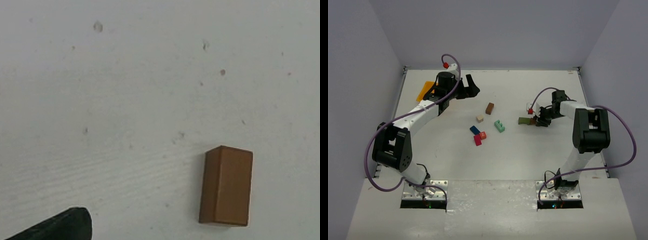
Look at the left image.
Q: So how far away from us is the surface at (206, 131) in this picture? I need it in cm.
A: 35.8
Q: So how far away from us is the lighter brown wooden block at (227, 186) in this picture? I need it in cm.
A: 32.1
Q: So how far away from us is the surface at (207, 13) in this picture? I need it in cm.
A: 38.6
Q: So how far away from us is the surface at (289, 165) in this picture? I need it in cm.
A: 37.4
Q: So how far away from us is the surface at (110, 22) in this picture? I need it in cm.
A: 35.6
